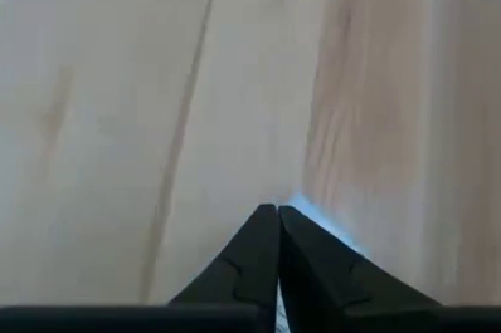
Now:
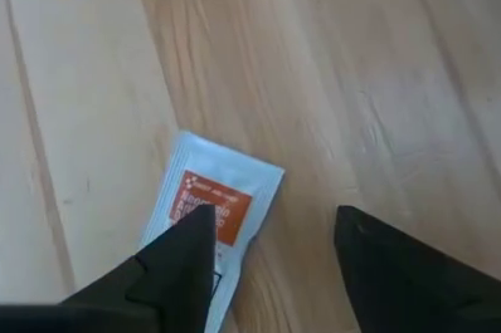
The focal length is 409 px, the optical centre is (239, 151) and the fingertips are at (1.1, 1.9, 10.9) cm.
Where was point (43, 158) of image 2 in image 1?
[174, 161]
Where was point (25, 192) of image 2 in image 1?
[147, 182]
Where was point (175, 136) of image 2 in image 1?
[295, 197]
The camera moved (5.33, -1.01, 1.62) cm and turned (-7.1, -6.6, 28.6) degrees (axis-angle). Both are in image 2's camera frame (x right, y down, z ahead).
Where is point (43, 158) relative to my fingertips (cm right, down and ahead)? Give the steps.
In image 1: (174, 161)
Lens distortion: small
Without the rotation = (174, 161) rotated by (7.1, 6.6, -28.6) degrees = (220, 131)
Parallax in x = 220 - 43 = 177 px
Pixels from centre = 220 - 239 = -19 px
Depth = (focal length × move right - pixels from centre × move ahead) / parallax = (409 × 5.33 - (-19) × 1.62) / 177 = (2179.97 - (-30.78)) / 177 = 2210.75 / 177 = 12.5 cm
Right of the camera = (x - centre x) × depth / focal length = (43 - 239) × 12.5 / 409 = -6.0 cm
Down from the camera = (y - centre y) × depth / focal length = (158 - 151) × 12.5 / 409 = 0.2 cm
Offset = (right, down, depth) - fingertips = (-6.0, 0.2, 12.5) - (1.1, 1.9, 10.9) = (-7.1, -1.7, 1.6) cm
If I closed now, would that point be between the fingertips? no
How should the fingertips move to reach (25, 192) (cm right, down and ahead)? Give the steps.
In image 1: (147, 182)
Lens distortion: small
Without the rotation = (147, 182) rotated by (7.1, 6.6, -28.6) degrees = (207, 161)
Parallax in x = 207 - 25 = 182 px
Pixels from centre = 207 - 239 = -32 px
Depth = (focal length × move right - pixels from centre × move ahead) / parallax = (409 × 5.33 - (-32) × 1.62) / 182 = (2179.97 - (-51.84)) / 182 = 2231.81 / 182 = 12.3 cm
Right of the camera = (x - centre x) × depth / focal length = (25 - 239) × 12.3 / 409 = -6.4 cm
Down from the camera = (y - centre y) × depth / focal length = (192 - 151) × 12.3 / 409 = 1.2 cm
Offset = (right, down, depth) - fingertips = (-6.4, 1.2, 12.3) - (1.1, 1.9, 10.9) = (-7.5, -0.7, 1.4) cm
If I closed now, would that point be between the fingertips? no
